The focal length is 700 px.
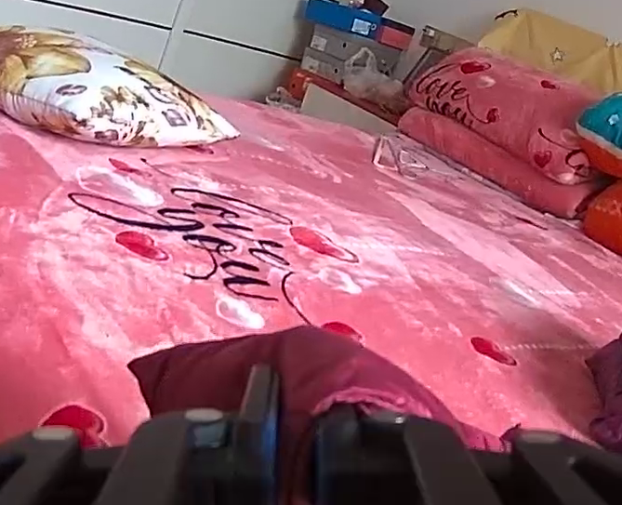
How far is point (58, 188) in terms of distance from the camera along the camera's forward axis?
2.196 ft

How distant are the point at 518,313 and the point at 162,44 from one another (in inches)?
73.72

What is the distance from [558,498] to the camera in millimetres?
78

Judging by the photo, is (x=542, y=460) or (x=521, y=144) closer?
(x=542, y=460)

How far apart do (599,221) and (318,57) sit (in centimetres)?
137.6

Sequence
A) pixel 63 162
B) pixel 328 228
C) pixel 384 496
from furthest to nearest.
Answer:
pixel 328 228
pixel 63 162
pixel 384 496

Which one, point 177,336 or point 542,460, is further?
point 177,336

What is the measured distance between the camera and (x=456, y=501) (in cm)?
7.9

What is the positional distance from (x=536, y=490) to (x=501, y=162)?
172.4 centimetres

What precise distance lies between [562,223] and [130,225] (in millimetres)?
1238

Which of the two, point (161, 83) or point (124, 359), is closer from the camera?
point (124, 359)

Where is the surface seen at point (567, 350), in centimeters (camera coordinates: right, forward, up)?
(30.9, 79.9, -12.0)

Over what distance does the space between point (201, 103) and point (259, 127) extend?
1.162ft

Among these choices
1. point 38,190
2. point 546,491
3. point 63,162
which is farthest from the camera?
point 63,162

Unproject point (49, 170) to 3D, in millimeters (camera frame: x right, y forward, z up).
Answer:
(-278, 704, 85)

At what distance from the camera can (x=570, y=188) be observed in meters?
1.605

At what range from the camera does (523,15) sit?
2213mm

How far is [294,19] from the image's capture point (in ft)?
8.640

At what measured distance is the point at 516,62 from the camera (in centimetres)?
187.7

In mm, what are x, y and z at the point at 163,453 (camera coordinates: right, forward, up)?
(-20, 90, -27)

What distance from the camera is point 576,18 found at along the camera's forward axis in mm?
2123

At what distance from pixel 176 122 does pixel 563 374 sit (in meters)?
0.590

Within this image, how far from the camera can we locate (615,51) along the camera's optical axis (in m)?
1.988
